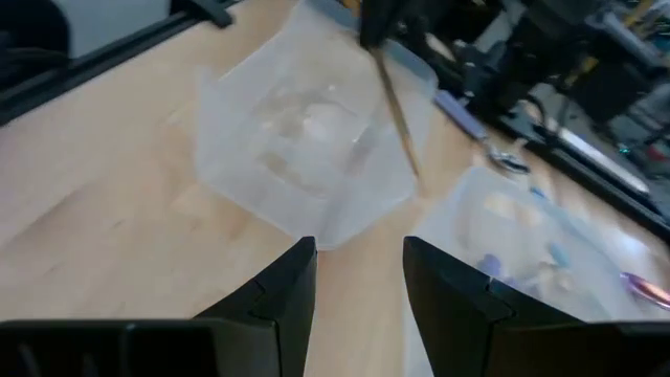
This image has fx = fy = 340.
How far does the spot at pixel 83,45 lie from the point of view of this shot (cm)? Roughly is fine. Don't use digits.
twenty-six centimetres
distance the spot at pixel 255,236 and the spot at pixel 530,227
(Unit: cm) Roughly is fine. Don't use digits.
thirty-four centimetres
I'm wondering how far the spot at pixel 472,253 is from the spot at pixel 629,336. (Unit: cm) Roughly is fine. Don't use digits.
thirty-one centimetres
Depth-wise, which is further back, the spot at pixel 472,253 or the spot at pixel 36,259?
the spot at pixel 472,253
